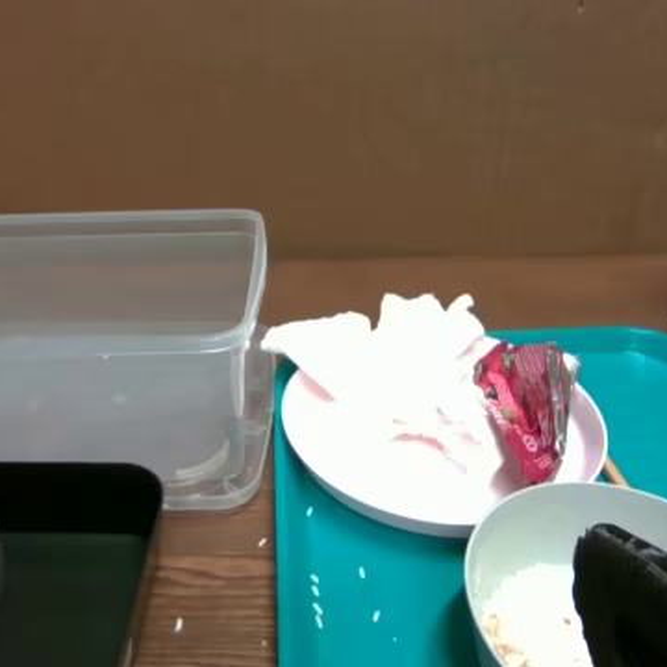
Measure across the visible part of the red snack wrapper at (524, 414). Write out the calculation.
True size ≈ 4.5 cm
Opposite edges: (490, 414), (567, 414)
Size in the image = 567 − 490 = 77 px
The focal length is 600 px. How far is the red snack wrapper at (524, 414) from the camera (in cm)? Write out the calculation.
Distance = focal length × true size ÷ size in the image = 600 × 4.5 ÷ 77 = 35.1 cm
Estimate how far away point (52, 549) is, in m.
0.300
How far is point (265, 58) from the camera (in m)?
0.520
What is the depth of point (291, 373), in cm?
40.5
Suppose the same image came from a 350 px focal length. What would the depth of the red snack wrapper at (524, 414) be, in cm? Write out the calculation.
Distance = focal length × true size ÷ size in the image = 350 × 4.5 ÷ 77 = 20.5 cm
